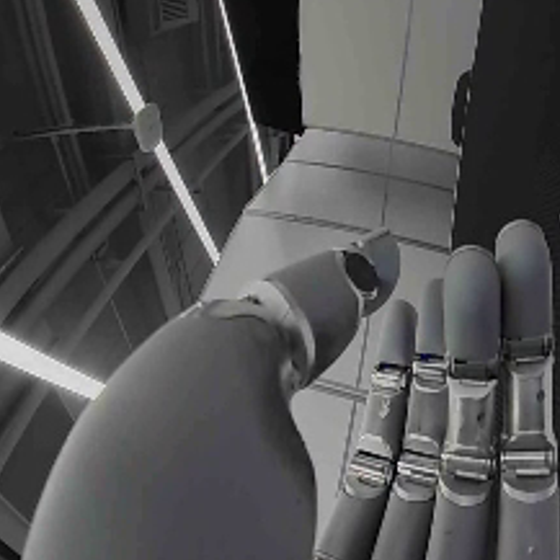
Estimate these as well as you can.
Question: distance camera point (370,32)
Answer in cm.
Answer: 171.2 cm

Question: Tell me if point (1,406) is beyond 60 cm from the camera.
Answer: Yep

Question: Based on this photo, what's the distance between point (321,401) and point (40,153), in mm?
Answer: 2442 mm

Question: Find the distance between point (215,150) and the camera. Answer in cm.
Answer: 379.9 cm

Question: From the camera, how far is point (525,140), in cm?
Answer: 48.6 cm

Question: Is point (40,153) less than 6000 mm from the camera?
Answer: Yep

